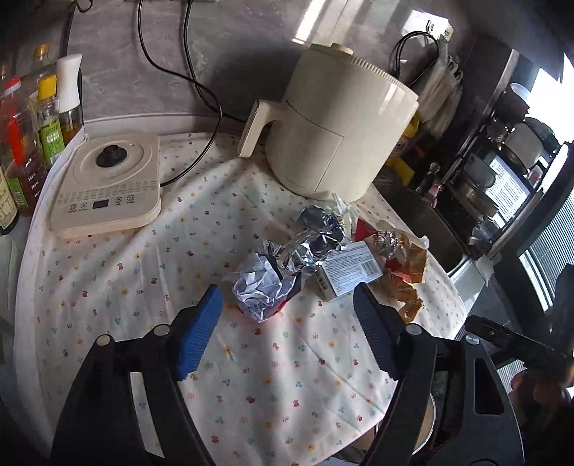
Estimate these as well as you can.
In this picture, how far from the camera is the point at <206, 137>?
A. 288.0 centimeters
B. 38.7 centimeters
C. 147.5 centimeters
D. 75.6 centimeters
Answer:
B
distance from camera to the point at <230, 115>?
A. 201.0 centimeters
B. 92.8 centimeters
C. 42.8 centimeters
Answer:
C
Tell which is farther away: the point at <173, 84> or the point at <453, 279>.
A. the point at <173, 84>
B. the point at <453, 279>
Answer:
B
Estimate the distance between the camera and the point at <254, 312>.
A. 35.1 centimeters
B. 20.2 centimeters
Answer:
B
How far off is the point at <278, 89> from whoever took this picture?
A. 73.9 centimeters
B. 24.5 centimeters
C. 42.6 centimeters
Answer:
C
